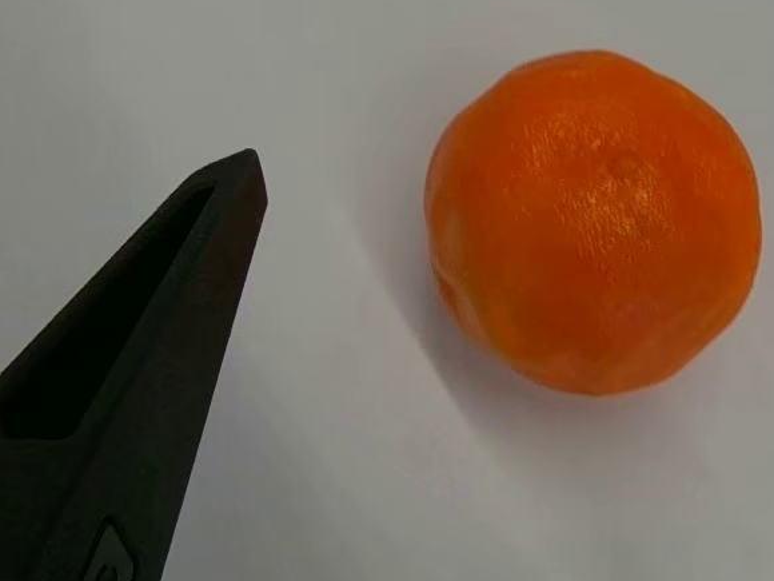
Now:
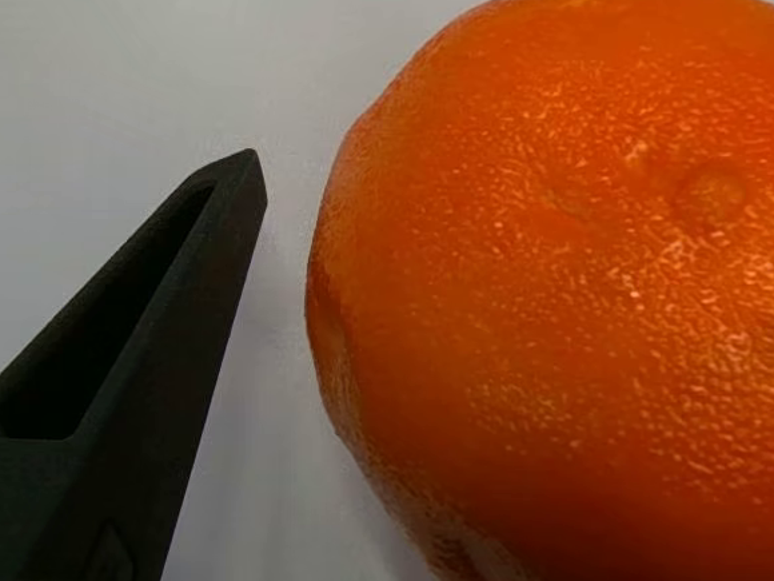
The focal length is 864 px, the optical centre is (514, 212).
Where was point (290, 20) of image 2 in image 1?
[346, 52]
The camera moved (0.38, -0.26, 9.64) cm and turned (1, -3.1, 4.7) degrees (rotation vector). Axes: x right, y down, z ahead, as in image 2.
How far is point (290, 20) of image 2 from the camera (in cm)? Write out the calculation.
Match in image 1: (346, 52)
Lens distortion: small
With the camera's turn undone = (346, 52) rotated by (-1, 3.1, -4.7) degrees = (383, 81)
Disparity in x = 383 - 290 = 93 px
Pixels from centre = 383 - 514 = -131 px
Depth = (focal length · move right - pixels from centre · move ahead) / disparity = (864 · 0.38 - (-131) · 9.64) / 93 = (328.32 - (-1262.84)) / 93 = 1591.16 / 93 = 17.1 cm
